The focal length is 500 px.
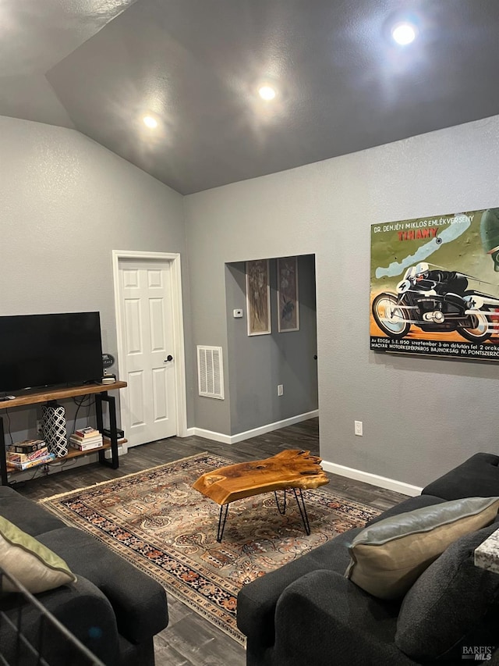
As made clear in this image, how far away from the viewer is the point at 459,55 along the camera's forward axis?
286 cm

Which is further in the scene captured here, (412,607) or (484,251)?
(484,251)

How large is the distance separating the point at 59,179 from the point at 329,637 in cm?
432

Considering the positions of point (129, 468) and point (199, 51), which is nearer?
point (199, 51)

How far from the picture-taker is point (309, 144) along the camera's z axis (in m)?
4.06

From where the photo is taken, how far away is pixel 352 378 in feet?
13.8

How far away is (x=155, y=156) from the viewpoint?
16.0 feet

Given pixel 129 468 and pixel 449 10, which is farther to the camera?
pixel 129 468

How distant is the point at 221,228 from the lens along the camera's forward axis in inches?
204

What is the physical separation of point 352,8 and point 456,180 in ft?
4.35

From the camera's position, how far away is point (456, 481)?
2.73 m

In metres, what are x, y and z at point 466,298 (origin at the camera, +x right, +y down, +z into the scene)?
(1.48, -0.23, 3.42)

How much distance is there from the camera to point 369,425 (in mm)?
4109

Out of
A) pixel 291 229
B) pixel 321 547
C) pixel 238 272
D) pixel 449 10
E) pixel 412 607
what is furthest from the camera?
pixel 238 272

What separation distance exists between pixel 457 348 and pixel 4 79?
151 inches

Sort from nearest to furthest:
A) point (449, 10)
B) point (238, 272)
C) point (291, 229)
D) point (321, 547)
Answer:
1. point (321, 547)
2. point (449, 10)
3. point (291, 229)
4. point (238, 272)

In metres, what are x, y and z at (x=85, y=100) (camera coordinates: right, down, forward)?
(-1.35, -1.92, 4.16)

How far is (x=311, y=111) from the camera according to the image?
3.68 meters

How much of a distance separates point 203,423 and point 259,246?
2111 millimetres

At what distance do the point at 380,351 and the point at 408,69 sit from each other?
6.47 ft

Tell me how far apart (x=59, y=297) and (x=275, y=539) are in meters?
2.89

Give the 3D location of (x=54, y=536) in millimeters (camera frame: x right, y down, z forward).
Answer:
(-887, 921, 2287)

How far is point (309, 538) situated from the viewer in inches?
127
